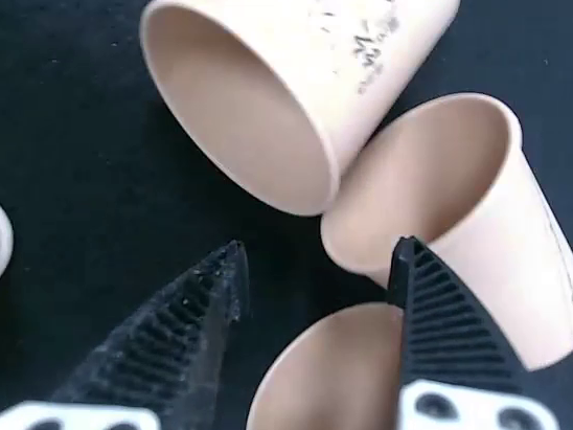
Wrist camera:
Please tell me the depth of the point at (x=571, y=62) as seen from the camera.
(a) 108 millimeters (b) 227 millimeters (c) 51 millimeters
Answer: (b)
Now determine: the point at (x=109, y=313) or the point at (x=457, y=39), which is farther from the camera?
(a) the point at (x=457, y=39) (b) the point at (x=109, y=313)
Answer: (a)
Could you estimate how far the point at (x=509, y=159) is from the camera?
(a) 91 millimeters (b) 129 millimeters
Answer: (b)
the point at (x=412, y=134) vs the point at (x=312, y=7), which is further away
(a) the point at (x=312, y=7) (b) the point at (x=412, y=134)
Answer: (b)
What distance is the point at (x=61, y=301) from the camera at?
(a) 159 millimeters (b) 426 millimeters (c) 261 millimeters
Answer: (a)
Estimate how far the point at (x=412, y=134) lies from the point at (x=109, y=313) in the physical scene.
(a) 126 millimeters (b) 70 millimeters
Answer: (a)
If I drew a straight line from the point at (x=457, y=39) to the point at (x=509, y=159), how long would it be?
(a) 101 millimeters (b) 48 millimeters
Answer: (a)
